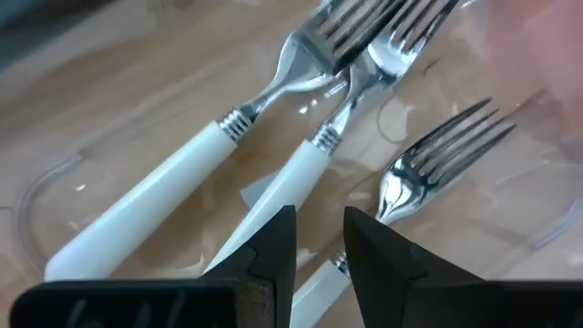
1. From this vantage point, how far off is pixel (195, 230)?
12.2 centimeters
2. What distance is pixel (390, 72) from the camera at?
12.4 centimeters
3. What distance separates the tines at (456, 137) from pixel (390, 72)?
4.4 centimeters
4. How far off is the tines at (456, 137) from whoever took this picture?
13.4 centimeters
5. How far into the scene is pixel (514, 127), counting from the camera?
13.7 centimeters
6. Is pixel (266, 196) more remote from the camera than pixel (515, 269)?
no
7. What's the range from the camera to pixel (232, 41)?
12.0 centimeters
